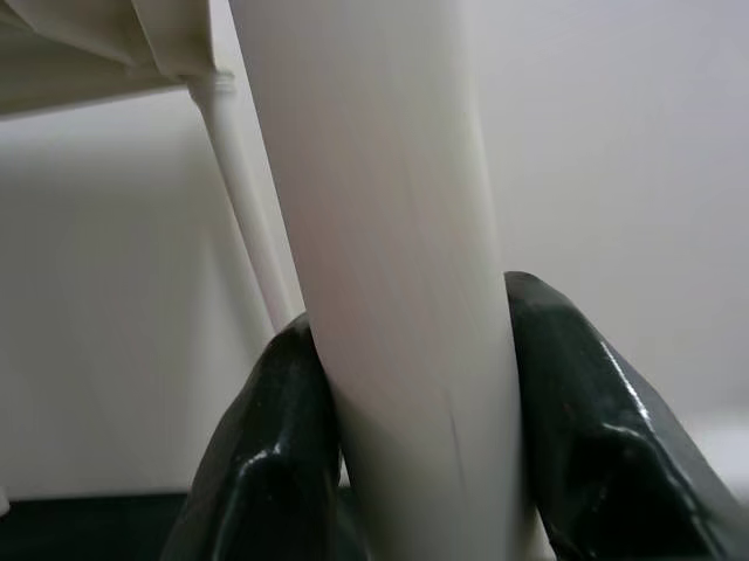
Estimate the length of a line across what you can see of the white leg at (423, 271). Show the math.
Real size ≈ 2.9 cm
Opposite edges: (303, 292), (498, 259)
Size in pixels = √((498 − 303)² + (292 − 259)²) = 198 px
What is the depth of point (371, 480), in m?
0.07
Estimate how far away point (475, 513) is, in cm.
6.7
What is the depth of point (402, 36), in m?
0.06
